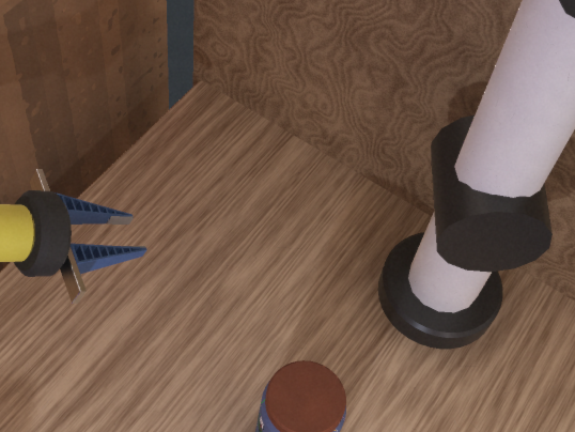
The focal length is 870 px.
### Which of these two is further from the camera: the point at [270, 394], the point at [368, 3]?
the point at [368, 3]

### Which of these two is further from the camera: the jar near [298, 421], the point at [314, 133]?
the point at [314, 133]

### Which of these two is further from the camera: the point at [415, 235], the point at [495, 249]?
the point at [415, 235]

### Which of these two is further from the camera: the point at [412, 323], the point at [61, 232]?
the point at [412, 323]

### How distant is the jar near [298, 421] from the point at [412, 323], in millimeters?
228 millimetres

